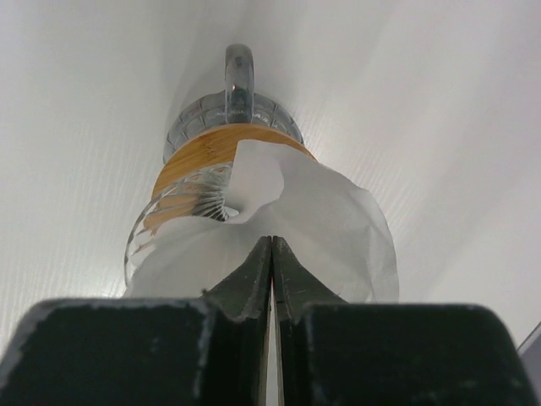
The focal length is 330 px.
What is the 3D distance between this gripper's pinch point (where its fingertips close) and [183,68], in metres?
0.164

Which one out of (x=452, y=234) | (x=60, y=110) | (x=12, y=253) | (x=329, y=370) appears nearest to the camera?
(x=329, y=370)

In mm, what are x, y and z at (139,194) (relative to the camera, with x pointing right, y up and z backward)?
(-113, 9, -275)

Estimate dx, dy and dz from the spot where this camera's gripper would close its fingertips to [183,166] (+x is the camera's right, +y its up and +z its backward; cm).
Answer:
(-4.4, 3.6, -1.5)

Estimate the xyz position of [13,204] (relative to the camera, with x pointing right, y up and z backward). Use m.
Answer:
(-0.213, 0.001, -0.266)

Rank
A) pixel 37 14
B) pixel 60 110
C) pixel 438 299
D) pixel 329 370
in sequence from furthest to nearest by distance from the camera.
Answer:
1. pixel 438 299
2. pixel 60 110
3. pixel 37 14
4. pixel 329 370

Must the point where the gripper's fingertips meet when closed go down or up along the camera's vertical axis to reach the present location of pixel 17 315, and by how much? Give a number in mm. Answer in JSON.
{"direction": "down", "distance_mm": 87}

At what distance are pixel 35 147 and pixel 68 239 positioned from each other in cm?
8.1

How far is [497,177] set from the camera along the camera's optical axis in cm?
31.0

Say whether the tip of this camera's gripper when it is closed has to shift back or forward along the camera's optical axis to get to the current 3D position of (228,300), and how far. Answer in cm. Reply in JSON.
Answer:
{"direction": "back", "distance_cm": 7.2}

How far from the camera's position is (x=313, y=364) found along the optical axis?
31mm

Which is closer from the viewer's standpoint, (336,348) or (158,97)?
(336,348)

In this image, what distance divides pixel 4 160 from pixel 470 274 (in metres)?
0.446

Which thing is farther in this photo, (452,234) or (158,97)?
(452,234)

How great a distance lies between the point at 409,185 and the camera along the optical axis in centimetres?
30.3

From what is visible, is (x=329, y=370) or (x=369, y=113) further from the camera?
(x=369, y=113)

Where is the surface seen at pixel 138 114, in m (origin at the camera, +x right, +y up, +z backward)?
(-0.104, 0.069, -0.251)

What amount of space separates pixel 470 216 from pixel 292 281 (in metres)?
0.300

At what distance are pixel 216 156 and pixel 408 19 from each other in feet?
0.639

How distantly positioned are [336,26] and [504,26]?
0.445 feet

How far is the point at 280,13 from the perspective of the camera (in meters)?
0.236

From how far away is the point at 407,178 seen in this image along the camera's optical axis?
300 mm

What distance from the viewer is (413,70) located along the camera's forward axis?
0.263m

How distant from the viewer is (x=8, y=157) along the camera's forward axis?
0.252 m

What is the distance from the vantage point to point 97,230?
0.284 meters

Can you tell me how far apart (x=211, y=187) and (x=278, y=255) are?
4.9 cm

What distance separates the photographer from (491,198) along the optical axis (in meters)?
0.319
